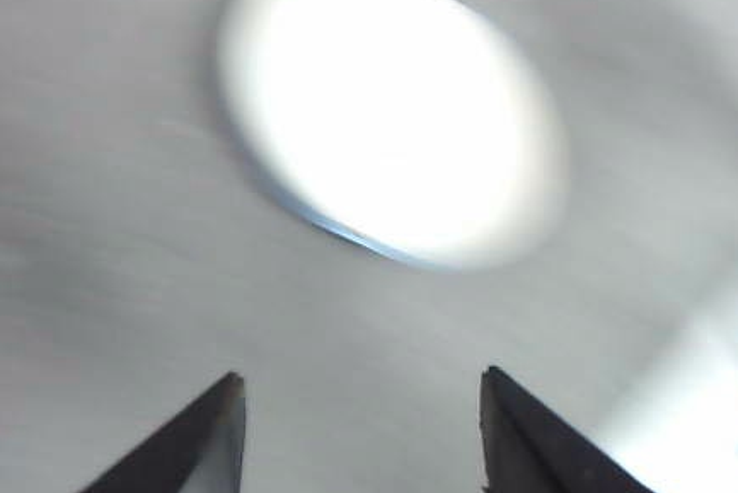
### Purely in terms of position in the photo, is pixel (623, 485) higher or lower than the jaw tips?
lower

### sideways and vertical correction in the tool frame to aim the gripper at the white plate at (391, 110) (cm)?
1.5 cm right; 4.4 cm down

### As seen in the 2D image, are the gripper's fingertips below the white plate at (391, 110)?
yes

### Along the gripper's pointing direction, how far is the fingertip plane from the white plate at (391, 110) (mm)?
around 383 mm

